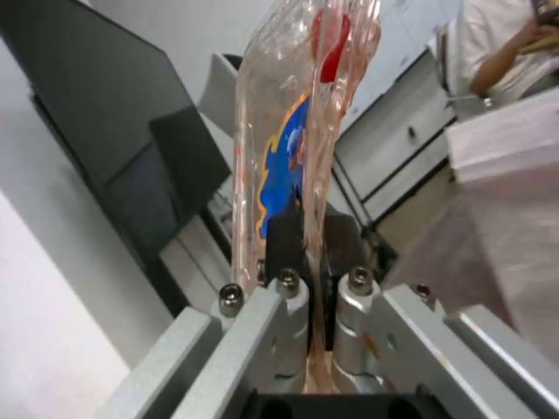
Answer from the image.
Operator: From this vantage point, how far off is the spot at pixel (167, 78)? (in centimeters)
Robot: 124.0 cm
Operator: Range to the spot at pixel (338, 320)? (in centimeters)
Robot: 9.7 cm
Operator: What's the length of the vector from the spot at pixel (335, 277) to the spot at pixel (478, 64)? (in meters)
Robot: 1.818 m
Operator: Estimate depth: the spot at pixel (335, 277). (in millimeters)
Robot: 100 mm
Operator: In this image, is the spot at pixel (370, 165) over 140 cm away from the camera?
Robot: Yes
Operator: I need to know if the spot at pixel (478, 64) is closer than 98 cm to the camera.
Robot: No
